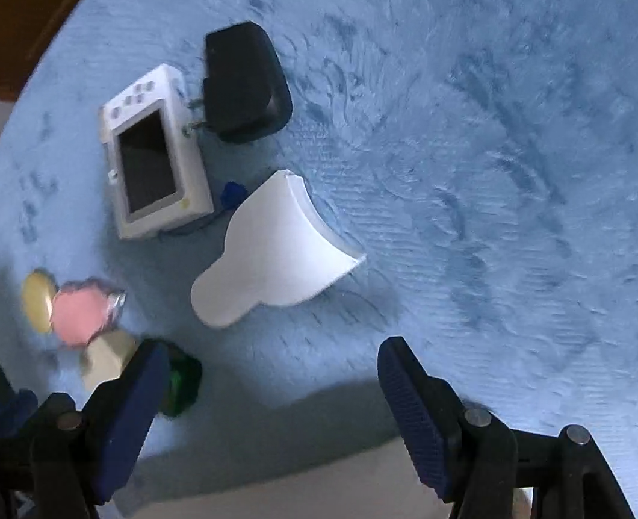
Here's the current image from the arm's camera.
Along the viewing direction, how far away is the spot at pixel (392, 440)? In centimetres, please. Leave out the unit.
18.0

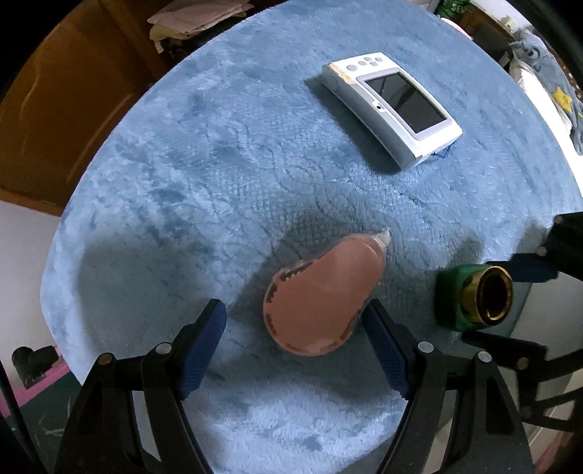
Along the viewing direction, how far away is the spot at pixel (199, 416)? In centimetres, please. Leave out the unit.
11.1

